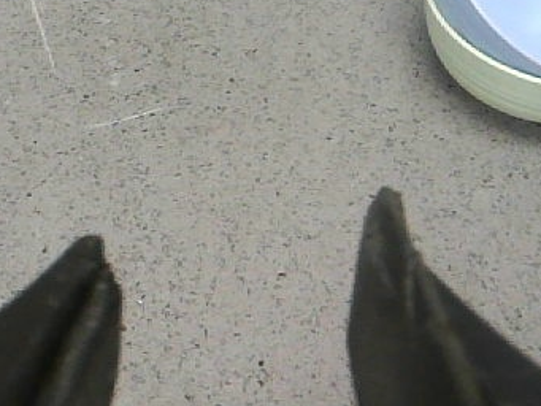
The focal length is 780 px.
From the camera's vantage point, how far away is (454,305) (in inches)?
3.93

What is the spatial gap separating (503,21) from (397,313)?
1.125ft

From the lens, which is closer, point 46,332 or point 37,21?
point 46,332

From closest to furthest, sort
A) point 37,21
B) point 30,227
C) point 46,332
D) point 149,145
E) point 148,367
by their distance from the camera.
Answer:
point 46,332 < point 148,367 < point 30,227 < point 149,145 < point 37,21

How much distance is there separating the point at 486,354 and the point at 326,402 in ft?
0.789

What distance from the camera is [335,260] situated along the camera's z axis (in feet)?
1.168

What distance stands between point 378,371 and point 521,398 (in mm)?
34

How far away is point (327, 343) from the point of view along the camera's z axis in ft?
1.099

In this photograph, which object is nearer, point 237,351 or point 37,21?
point 237,351

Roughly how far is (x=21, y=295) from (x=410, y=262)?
52 mm

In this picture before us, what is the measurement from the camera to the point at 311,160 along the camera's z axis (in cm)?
38.7

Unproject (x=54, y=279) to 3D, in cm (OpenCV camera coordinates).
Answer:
(-2.8, 1.0, 10.3)

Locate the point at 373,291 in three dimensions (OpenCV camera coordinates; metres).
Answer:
(0.015, 0.013, 0.119)

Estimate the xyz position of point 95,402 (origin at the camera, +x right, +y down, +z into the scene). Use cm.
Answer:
(-2.2, 2.5, 10.3)

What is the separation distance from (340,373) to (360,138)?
123 mm

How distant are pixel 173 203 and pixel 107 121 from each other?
0.064 m

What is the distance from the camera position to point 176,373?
32.6 cm

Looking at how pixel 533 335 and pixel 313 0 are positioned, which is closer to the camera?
pixel 533 335

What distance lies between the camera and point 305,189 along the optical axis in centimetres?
37.8

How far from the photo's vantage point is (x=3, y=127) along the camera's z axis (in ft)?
1.296

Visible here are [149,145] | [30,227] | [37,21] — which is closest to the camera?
[30,227]

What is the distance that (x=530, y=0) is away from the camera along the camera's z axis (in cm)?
42.2

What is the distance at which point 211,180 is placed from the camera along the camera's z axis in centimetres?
37.9
